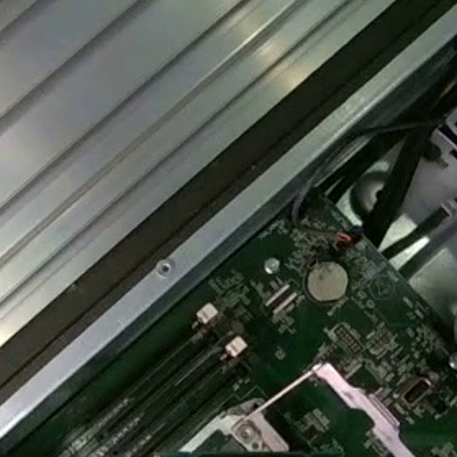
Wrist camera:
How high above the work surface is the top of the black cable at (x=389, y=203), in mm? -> 29
